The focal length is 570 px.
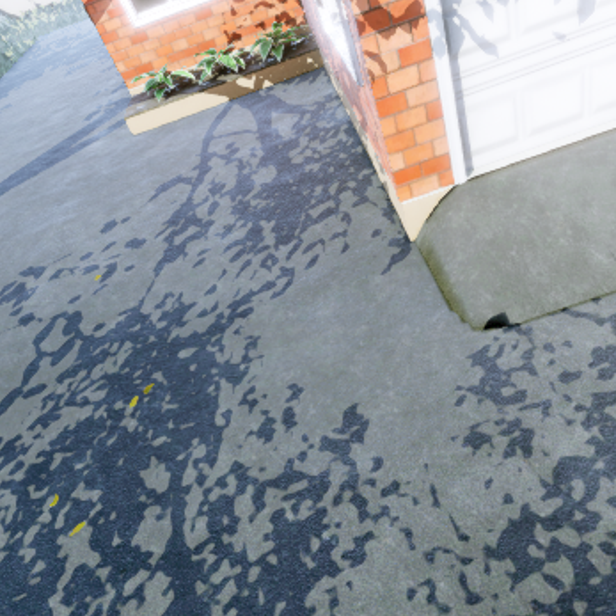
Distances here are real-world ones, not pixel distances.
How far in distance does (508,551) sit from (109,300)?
13.7 ft

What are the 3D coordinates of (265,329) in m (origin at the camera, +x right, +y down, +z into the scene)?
(-0.30, 0.19, 4.27)

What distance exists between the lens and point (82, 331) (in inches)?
202

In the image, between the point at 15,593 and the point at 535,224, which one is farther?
the point at 535,224

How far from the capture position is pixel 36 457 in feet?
13.2

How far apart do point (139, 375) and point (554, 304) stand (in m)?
2.98

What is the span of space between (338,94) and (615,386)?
18.8 ft

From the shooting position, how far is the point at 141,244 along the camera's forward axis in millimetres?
6067

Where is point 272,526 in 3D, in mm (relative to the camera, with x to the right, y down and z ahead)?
(-182, 1165, 2912)

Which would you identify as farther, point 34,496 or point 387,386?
point 34,496

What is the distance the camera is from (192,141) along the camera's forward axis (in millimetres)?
7948

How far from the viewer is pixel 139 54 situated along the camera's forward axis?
30.4ft

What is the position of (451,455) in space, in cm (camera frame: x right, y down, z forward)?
(77, 79, 287)

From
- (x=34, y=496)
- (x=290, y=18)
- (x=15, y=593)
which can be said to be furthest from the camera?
(x=290, y=18)

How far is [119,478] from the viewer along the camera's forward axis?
141 inches

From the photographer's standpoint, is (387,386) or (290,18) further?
(290,18)

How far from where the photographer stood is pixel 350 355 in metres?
3.74

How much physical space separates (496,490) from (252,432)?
5.04 feet

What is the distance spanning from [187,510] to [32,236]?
16.5ft

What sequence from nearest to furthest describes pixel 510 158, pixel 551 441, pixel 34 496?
pixel 551 441
pixel 34 496
pixel 510 158

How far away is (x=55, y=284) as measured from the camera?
597cm

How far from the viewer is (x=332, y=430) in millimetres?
3286

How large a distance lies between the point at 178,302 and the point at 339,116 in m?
3.33
